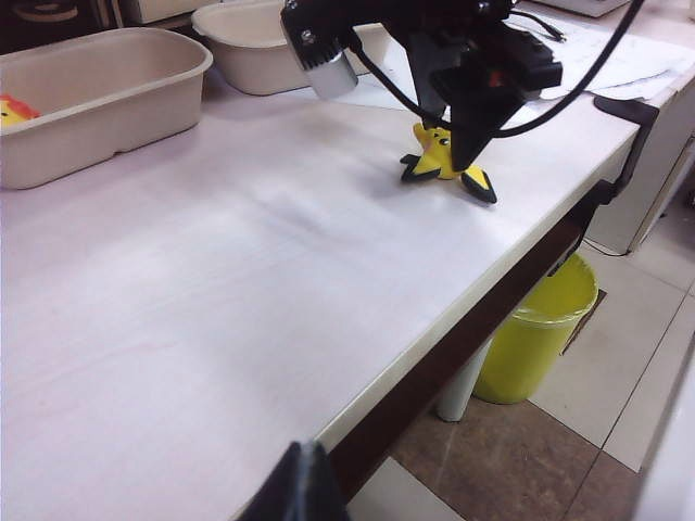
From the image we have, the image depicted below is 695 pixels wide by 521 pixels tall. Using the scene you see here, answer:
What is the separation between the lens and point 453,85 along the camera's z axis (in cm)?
26.9

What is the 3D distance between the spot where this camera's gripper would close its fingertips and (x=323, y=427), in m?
0.114

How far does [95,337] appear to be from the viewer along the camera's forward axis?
0.233 metres

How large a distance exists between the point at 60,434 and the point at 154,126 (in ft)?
0.739

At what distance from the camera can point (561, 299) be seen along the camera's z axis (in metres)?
0.997

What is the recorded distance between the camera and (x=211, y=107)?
408 millimetres

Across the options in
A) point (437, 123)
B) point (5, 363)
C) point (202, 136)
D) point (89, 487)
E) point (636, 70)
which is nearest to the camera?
point (89, 487)

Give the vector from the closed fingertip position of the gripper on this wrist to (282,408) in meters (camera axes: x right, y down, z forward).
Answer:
(-0.022, 0.024, 0.115)

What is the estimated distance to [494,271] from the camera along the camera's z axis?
0.931 ft

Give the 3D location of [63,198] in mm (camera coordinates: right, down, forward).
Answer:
(-183, -40, 310)

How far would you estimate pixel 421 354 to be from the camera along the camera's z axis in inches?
9.96

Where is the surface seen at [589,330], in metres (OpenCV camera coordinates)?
(0.562, 0.166, 1.198)

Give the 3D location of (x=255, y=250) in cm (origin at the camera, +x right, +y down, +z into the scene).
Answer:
(-5.8, -0.7, 28.2)

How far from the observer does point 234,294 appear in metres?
0.256

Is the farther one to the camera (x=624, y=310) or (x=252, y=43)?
(x=624, y=310)

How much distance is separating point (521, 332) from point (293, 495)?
2.878 feet

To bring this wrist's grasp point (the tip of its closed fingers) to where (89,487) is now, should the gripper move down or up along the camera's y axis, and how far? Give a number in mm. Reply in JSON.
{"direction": "down", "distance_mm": 46}

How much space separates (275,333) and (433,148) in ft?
0.564

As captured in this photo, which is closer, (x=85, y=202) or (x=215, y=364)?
(x=215, y=364)

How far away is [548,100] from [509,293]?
0.184m

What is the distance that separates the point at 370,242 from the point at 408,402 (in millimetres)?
106

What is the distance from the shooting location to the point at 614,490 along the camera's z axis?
911mm

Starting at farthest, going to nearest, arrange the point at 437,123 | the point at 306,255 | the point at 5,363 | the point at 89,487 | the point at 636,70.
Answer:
the point at 636,70, the point at 437,123, the point at 306,255, the point at 5,363, the point at 89,487

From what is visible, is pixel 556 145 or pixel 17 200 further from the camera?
pixel 556 145

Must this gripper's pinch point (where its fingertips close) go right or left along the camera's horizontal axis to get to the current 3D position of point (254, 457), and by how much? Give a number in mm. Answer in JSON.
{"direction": "left", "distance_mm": 31}

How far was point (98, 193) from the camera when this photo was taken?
1.032 ft

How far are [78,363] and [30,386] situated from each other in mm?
20
